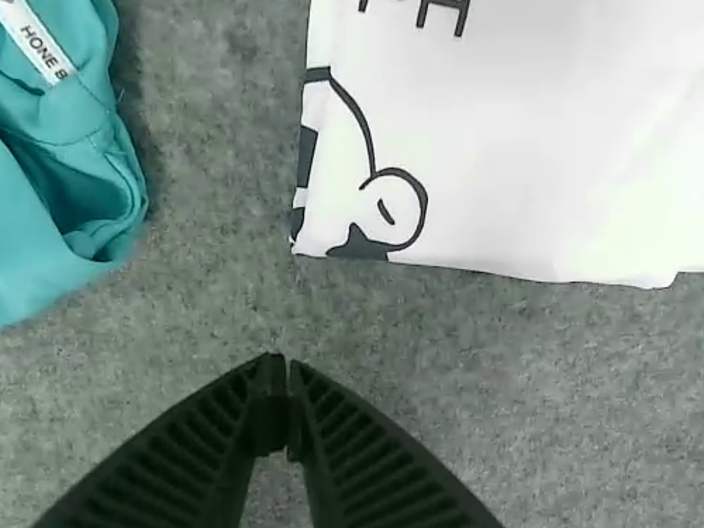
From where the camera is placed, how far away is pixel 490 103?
21.1cm

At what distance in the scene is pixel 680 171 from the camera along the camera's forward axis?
0.213 metres

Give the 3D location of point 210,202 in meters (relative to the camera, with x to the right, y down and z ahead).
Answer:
(-0.052, -0.023, 0.231)

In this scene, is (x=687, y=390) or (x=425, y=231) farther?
(x=687, y=390)

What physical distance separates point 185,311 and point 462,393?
0.380 ft

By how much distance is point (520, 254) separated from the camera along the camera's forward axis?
0.222 meters

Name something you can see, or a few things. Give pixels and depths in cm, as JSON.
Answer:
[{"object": "folded white printed shirt", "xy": [541, 102], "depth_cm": 21.1}]

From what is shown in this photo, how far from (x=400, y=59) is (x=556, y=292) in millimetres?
109

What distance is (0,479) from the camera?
260mm

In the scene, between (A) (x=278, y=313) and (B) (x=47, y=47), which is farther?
(A) (x=278, y=313)

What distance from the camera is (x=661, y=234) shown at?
218 millimetres

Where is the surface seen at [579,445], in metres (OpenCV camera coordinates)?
(0.095, 0.076, 0.270)

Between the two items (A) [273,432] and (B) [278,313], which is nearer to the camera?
(A) [273,432]

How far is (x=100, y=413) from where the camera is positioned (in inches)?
9.97

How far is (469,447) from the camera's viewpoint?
266 millimetres

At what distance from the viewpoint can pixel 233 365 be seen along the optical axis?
0.821ft

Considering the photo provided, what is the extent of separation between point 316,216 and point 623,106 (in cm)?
10.6

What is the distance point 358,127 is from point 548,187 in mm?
67
